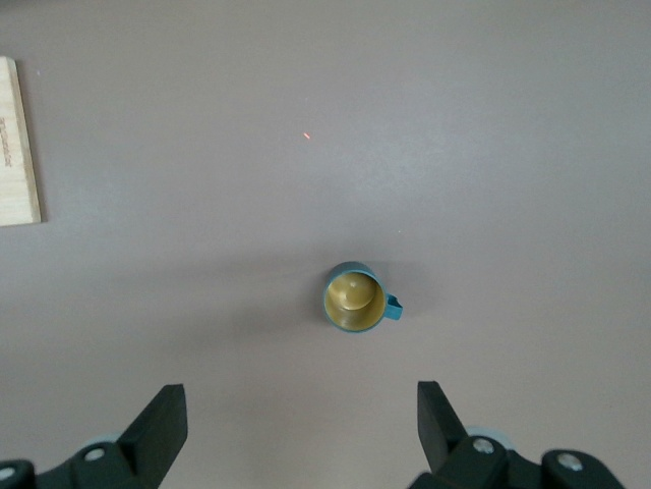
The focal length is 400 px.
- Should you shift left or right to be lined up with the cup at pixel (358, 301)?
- right
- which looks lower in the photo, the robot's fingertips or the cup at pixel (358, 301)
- the robot's fingertips
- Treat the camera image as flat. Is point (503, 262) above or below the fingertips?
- above
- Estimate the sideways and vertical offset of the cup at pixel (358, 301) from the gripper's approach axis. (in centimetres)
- right: 6.0 cm, then down: 6.9 cm
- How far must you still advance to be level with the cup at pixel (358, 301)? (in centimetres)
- 41.2 cm
